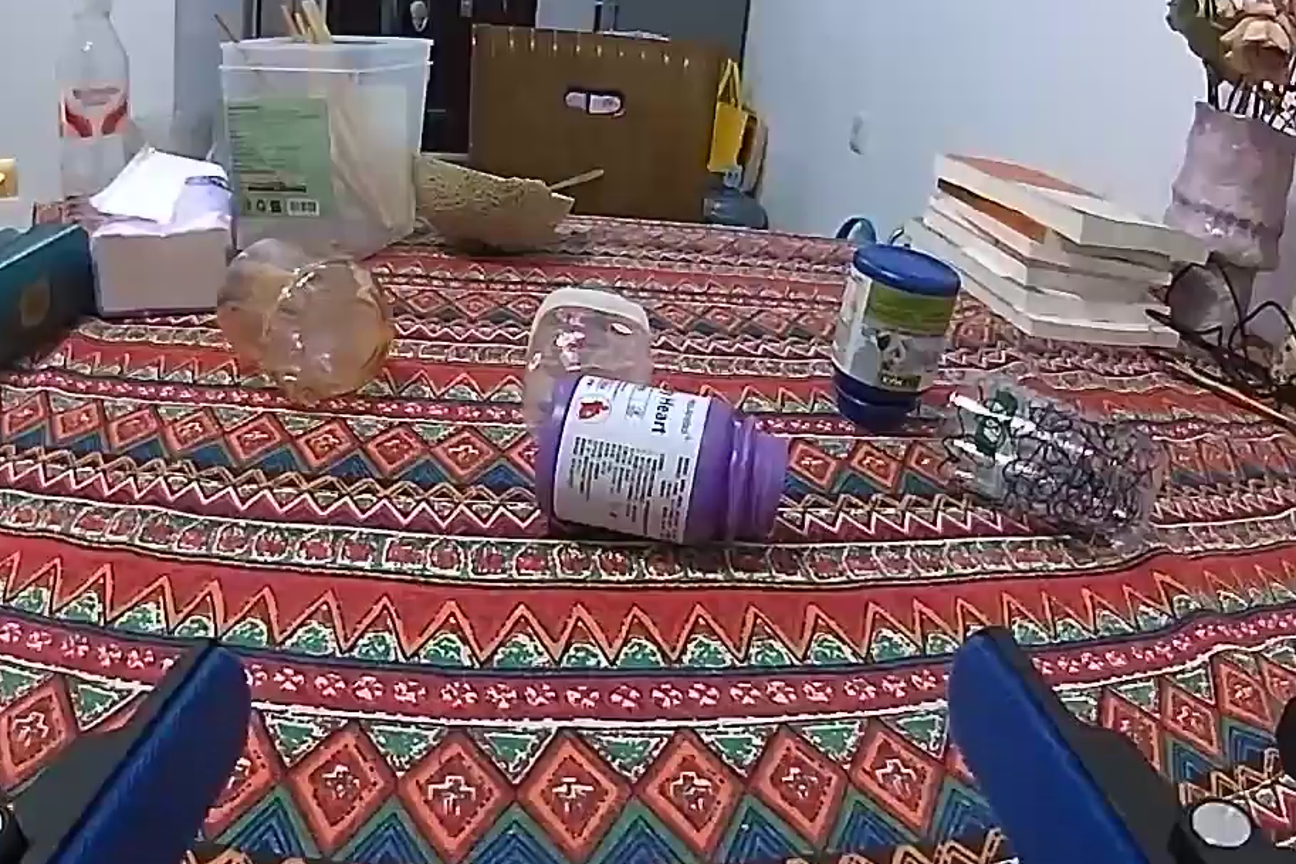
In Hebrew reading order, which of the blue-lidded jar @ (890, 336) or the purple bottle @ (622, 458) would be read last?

the purple bottle

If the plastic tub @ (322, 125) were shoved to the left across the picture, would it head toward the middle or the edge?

the edge

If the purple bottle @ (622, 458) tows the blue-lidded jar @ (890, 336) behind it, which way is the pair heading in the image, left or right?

left

